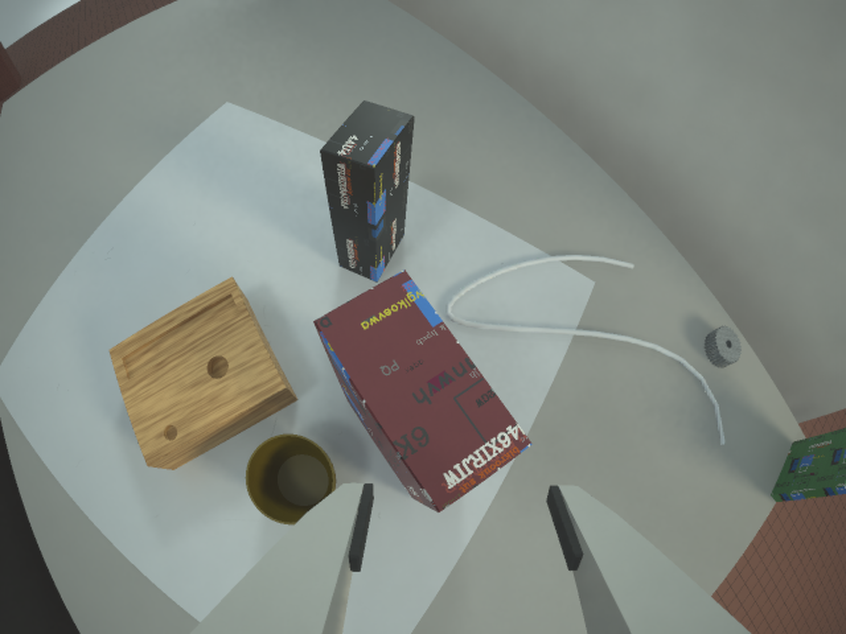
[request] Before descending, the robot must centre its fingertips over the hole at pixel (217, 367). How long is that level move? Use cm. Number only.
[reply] 16
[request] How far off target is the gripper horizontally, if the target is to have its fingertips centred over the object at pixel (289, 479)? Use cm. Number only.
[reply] 8
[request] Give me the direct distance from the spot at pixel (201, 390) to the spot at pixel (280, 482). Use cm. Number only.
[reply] 9
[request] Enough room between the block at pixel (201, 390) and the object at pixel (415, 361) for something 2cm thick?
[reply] Yes
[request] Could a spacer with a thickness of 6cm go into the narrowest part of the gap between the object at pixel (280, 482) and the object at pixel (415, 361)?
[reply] No
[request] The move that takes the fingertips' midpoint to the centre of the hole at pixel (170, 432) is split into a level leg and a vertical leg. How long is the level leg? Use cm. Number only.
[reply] 17
